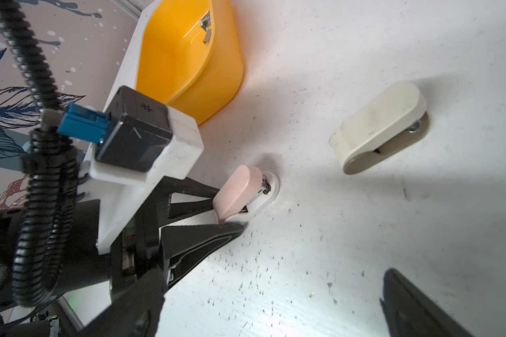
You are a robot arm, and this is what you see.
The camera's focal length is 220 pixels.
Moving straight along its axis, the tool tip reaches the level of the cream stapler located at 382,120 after 7.0cm.
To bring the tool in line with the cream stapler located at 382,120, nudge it right.
